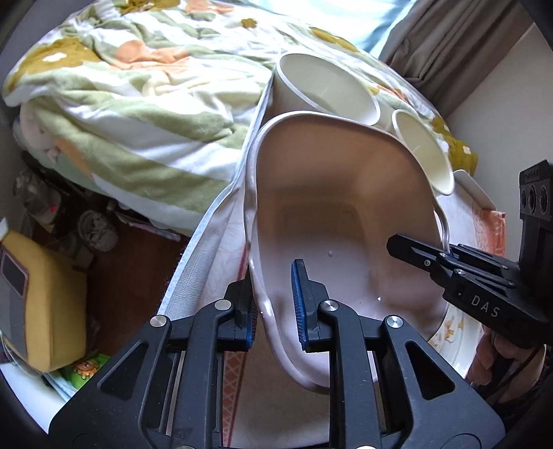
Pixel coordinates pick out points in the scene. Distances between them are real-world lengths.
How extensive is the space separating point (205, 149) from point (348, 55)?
80.7 centimetres

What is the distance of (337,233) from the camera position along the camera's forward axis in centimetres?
16.2

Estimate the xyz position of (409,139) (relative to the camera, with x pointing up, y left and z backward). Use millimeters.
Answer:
(93, -171, -223)

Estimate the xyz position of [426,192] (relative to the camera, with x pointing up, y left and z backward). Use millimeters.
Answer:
(15, -118, -136)

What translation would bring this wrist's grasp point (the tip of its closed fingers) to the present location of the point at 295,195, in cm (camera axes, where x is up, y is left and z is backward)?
(4.6, -1.5, -2.6)

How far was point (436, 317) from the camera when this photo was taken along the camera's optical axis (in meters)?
0.111

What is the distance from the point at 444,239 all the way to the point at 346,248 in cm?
8.2

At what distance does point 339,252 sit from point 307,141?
0.086 metres

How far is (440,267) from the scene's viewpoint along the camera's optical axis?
0.105m

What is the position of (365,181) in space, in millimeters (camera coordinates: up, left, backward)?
(24, -73, -162)

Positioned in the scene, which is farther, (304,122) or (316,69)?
(316,69)

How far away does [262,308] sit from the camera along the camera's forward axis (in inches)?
3.11

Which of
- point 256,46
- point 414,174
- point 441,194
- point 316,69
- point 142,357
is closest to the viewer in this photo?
point 142,357

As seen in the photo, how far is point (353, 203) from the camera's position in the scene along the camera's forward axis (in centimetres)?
17.2

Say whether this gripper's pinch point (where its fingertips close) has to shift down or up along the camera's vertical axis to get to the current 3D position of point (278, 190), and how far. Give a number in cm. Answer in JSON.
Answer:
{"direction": "up", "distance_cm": 4.9}

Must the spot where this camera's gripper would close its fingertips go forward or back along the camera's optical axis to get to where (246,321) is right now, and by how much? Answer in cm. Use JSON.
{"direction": "back", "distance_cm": 5.8}

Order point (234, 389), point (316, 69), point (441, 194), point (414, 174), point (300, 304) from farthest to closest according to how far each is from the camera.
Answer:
point (316, 69) → point (441, 194) → point (414, 174) → point (234, 389) → point (300, 304)

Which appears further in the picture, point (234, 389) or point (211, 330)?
point (234, 389)

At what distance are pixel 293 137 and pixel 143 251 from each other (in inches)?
33.17

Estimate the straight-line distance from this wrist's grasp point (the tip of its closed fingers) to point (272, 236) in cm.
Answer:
2.3

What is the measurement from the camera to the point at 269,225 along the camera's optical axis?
0.479 feet

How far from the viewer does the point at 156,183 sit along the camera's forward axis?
13.60 inches

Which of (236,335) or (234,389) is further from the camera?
(234,389)

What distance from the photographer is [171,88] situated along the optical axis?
15.20 inches

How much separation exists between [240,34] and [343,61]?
0.435 meters

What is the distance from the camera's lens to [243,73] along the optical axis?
479mm

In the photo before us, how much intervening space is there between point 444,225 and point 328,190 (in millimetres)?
101
